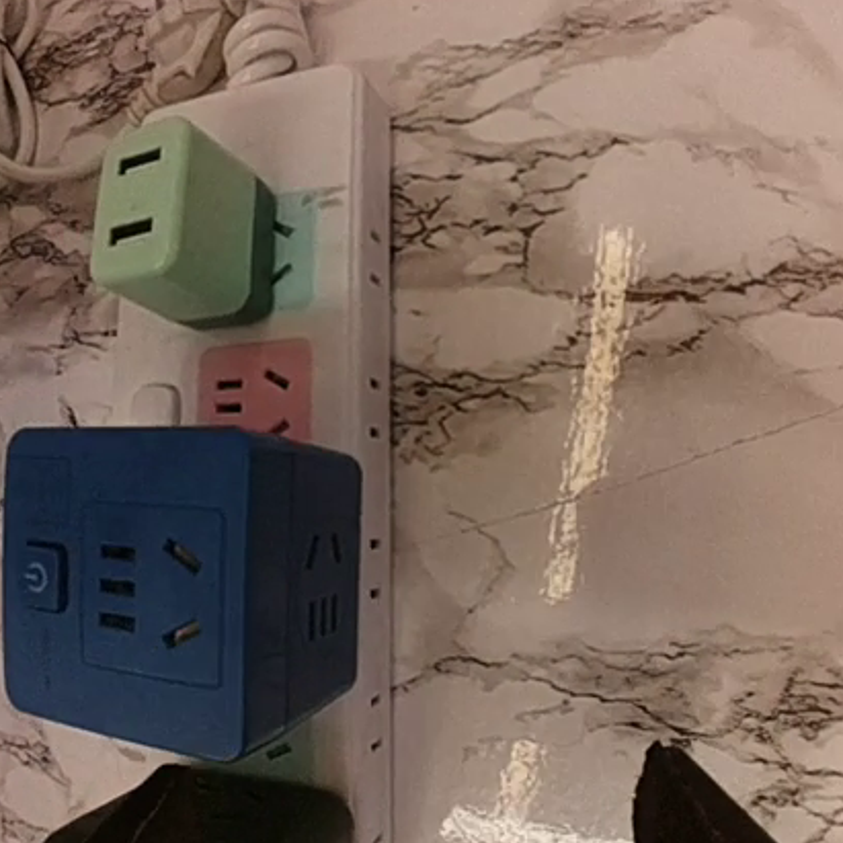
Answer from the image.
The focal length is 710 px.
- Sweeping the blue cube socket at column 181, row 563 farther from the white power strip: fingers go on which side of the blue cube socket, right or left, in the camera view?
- Right.
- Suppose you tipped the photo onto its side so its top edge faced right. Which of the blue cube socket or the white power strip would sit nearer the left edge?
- The blue cube socket.
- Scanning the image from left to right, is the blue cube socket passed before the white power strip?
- Yes.
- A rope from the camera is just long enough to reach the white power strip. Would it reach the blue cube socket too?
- Yes.
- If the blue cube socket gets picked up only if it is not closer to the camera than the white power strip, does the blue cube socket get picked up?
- No.
